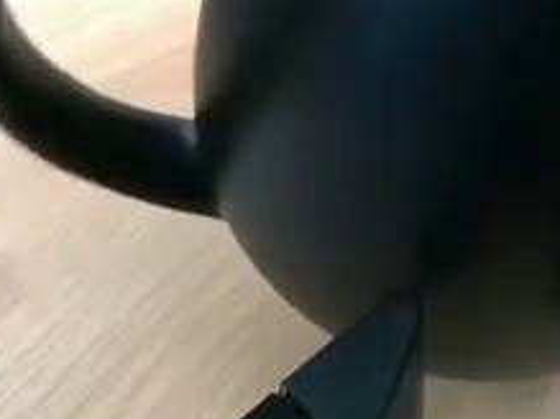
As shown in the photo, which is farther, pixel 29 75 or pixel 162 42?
pixel 162 42

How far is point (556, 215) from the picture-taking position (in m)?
0.095

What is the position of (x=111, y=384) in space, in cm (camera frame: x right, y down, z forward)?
(-3.1, 3.3, 16.4)

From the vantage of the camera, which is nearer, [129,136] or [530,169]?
[530,169]

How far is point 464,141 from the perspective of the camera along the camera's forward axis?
93 millimetres

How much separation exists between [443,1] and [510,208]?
0.026m

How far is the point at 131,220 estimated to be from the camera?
186 millimetres

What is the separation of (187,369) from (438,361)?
0.062 m

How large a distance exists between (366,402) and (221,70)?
0.198 feet

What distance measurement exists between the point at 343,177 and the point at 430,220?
0.041 ft

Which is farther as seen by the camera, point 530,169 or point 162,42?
point 162,42

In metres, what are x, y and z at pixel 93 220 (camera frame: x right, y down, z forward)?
(-0.039, 0.002, 0.186)

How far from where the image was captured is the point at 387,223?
0.346 feet

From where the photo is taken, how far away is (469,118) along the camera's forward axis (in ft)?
0.300

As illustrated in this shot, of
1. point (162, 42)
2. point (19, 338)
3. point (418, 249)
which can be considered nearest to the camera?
point (418, 249)

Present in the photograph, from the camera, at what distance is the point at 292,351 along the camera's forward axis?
0.167 m

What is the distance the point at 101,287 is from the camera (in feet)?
0.578

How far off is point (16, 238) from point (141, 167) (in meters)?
0.065

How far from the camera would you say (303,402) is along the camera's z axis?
7.4 centimetres

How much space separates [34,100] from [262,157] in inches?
1.20

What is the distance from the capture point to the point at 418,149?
97 millimetres

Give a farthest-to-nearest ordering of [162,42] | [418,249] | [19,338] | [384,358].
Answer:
[162,42] > [19,338] > [418,249] > [384,358]

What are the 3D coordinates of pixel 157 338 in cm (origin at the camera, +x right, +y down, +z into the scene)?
(-2.3, 2.5, 16.9)
